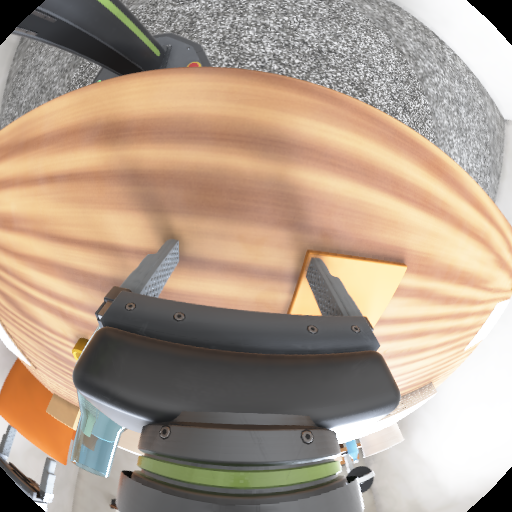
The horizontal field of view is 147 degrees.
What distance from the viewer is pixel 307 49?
533 millimetres

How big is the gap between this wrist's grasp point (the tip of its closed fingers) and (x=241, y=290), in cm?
3.7

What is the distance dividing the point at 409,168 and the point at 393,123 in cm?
4.5

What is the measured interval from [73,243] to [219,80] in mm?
208

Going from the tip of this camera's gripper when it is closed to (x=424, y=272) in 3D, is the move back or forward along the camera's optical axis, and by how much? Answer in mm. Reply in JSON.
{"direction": "forward", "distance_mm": 31}

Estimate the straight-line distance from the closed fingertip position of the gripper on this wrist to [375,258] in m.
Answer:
0.13

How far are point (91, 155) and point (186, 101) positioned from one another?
95 mm

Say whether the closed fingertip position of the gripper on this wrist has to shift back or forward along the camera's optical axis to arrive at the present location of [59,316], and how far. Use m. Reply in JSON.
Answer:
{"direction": "forward", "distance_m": 0.037}

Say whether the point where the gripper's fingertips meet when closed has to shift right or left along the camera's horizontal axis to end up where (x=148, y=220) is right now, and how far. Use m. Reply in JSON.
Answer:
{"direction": "left", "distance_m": 0.080}

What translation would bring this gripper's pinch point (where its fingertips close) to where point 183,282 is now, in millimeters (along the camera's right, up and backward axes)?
(-59, -22, -15)

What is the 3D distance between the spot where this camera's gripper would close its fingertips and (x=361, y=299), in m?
0.14

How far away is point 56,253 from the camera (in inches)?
6.01

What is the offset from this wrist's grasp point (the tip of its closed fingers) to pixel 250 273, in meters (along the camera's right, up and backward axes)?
(0.004, -0.013, -0.014)

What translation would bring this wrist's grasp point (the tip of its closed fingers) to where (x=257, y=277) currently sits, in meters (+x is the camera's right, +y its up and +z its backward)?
(0.011, -0.017, -0.016)

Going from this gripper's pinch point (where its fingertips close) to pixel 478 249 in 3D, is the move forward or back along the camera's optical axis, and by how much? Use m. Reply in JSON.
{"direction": "forward", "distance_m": 0.025}

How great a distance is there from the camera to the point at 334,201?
15.0cm

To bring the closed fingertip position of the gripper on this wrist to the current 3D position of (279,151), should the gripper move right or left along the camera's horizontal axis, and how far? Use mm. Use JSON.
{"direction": "right", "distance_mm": 26}

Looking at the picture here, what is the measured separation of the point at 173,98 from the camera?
4.15 inches

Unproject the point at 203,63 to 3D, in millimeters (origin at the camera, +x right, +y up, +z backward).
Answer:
(-161, 590, -393)

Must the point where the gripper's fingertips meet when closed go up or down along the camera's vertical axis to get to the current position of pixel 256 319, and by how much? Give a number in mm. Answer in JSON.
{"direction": "down", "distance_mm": 21}
